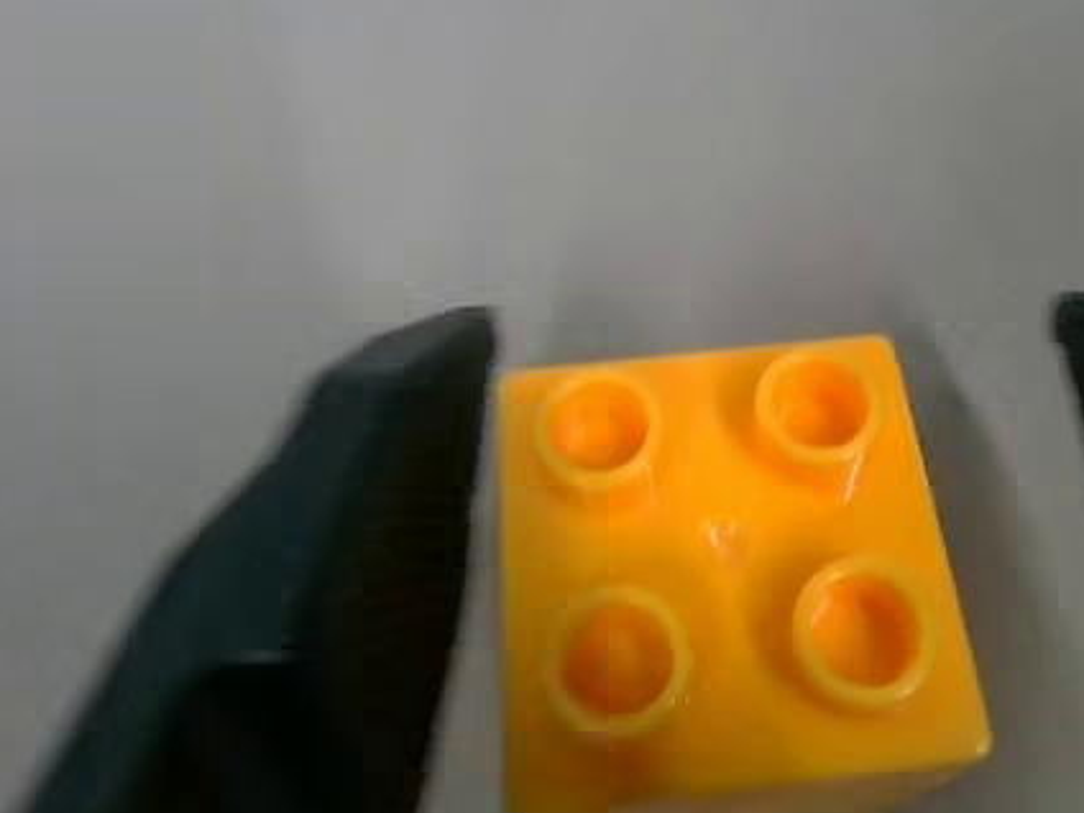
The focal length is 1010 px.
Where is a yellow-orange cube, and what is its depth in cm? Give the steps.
Position in the image: (737, 640)
Edge pixels: (504, 611), (950, 567)
Span in pixels = sqrt((950 - 504)^2 + (611 - 567)^2) = 448 px
Physical span ≈ 3.7 cm
Distance = focal length * physical span / span in pixels = 1010 * 3.7 / 448 = 8.3 cm
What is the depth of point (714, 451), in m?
0.09
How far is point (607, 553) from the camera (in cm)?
8.5
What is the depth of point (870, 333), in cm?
12.7
